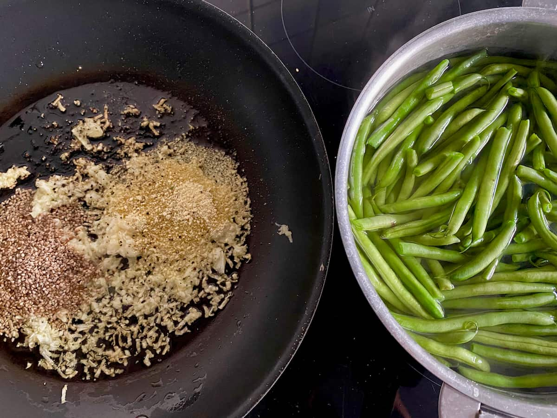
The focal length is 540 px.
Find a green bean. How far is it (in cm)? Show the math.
Position in the image: (489, 183)
Opposite edges: (474, 239), (504, 128)
Size in pixels = √((504 - 474)² + (239 - 128)²) = 115 px
Real size ≈ 7.5 cm
Distance from the camera = focal length · real size / size in pixels = 540 · 7.5 / 115 = 35.2 cm
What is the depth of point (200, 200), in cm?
41.4
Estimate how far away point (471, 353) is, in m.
0.351
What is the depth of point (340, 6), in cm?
44.9
